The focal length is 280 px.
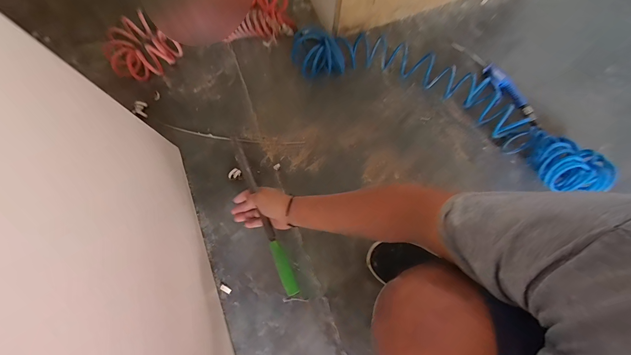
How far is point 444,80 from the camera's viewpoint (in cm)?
67.7

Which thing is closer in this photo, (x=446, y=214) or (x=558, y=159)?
(x=446, y=214)

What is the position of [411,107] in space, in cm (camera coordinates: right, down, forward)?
(24.1, -17.6, 70.8)

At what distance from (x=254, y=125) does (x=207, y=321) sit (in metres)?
0.43

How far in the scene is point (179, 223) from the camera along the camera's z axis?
0.54m

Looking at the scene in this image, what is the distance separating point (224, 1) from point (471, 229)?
0.73m

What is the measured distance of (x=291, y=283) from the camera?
0.53 meters

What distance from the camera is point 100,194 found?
1.359 feet

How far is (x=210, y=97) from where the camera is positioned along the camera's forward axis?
69.4 cm

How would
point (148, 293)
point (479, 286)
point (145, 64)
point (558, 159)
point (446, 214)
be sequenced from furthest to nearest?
point (145, 64), point (558, 159), point (148, 293), point (446, 214), point (479, 286)

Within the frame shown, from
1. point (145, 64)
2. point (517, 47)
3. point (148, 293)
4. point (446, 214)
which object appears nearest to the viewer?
point (446, 214)

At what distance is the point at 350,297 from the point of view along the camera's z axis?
59.0cm

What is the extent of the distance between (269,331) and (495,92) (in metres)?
0.77

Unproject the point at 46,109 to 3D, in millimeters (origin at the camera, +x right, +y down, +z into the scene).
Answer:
(-326, -82, 343)

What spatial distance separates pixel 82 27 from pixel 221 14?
14.24 inches

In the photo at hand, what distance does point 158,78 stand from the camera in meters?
0.70

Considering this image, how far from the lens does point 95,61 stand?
70.9 cm

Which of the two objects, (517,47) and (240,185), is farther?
(517,47)

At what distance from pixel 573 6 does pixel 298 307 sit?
104.3 cm

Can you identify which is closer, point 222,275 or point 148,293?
point 148,293

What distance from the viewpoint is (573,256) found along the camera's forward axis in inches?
6.94

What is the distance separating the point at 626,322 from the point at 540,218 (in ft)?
0.26

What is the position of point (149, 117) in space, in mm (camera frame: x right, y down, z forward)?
(-396, -144, 677)
